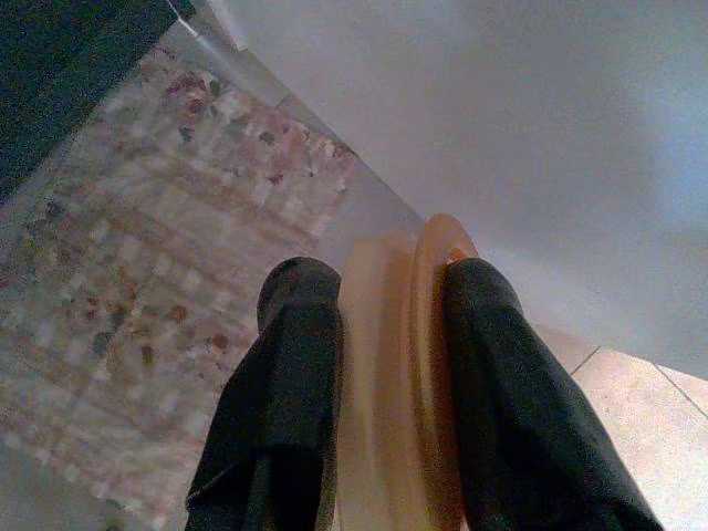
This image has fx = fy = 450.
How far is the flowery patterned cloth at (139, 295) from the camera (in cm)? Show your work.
Physical size ~ 63.7 cm
Opposite edges: (48, 463), (249, 95)
Size in the image = sqrt((249 - 48)**2 + (463 - 95)**2) = 419 px
Distance from the camera = focal length * physical size / size in the image = 450 * 63.7 / 419 = 68.4 cm
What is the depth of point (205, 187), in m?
0.68
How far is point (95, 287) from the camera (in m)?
0.68
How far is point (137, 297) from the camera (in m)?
0.68
